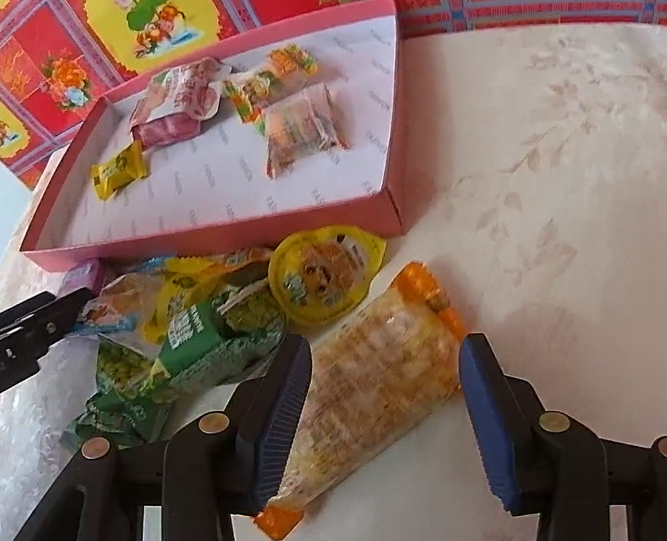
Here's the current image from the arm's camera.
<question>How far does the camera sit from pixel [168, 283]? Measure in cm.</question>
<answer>~18.8 cm</answer>
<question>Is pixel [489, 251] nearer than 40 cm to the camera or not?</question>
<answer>yes</answer>
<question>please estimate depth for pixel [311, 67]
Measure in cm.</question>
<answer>~23.0 cm</answer>
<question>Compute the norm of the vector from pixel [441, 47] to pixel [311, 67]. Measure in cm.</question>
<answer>~8.5 cm</answer>
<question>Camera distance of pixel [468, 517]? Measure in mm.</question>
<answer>~116 mm</answer>
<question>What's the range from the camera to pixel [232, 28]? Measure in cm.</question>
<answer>~26.0 cm</answer>
